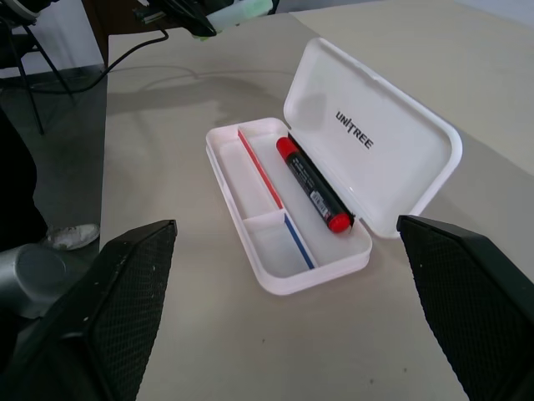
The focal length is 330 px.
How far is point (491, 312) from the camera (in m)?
0.063
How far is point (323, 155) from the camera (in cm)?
30.6
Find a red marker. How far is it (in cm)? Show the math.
Location: (329, 208)
Opposite edges: (303, 190), (321, 178)
Apparent span = √((321 - 303)² + (190 - 178)²) = 22 px
True span ≈ 1.8 cm
Depth = focal length · true span / apparent span = 330 · 1.8 / 22 = 27.0 cm
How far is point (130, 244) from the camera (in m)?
0.073
